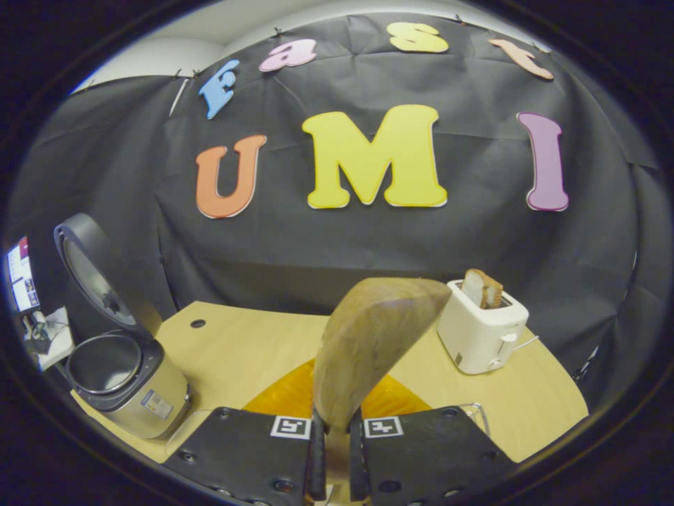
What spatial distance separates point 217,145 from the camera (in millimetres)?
689

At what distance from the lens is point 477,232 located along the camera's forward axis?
0.482m

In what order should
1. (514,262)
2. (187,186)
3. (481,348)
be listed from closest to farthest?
1. (481,348)
2. (514,262)
3. (187,186)

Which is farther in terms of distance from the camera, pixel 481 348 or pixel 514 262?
pixel 514 262

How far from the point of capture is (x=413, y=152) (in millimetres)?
496

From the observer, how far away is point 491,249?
48.4cm

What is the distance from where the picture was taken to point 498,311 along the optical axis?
1.092 ft

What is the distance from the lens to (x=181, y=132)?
723mm

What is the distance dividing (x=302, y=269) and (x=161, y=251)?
0.745 metres

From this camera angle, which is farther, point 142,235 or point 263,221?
point 142,235

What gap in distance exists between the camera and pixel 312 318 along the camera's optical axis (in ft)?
2.172

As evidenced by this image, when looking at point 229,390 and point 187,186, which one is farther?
point 187,186

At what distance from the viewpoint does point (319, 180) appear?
1.969 ft

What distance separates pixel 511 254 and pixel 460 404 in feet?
1.397

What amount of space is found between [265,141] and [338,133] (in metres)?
0.250

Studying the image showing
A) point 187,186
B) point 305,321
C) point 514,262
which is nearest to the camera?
point 514,262

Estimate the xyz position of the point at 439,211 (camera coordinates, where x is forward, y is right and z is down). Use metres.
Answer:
(0.506, 0.244, -0.117)

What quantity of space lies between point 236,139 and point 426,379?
951 millimetres

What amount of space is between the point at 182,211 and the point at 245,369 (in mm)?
721

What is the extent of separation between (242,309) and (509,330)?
77.2 cm

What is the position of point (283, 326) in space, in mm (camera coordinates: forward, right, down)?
(616, -153, 234)

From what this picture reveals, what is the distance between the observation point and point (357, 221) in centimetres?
58.5

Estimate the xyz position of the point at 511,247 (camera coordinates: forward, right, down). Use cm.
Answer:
(46.6, 44.3, -3.0)
